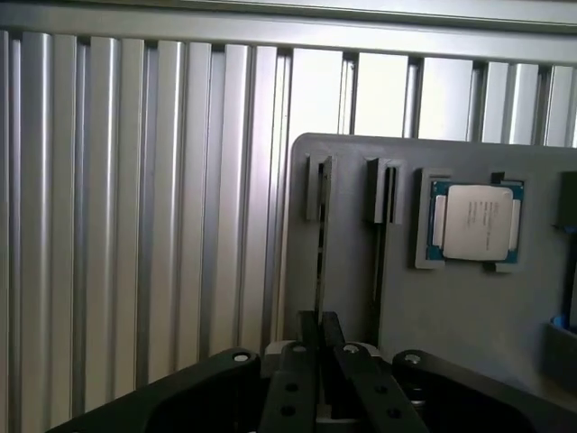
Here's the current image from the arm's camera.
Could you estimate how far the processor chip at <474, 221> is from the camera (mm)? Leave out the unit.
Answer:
197
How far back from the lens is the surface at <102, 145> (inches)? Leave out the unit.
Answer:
8.4
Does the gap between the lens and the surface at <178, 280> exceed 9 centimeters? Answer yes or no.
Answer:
yes
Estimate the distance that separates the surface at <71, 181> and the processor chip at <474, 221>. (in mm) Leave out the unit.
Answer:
239
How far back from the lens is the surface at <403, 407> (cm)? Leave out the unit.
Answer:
7.6
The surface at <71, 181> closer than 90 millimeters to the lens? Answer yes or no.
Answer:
no
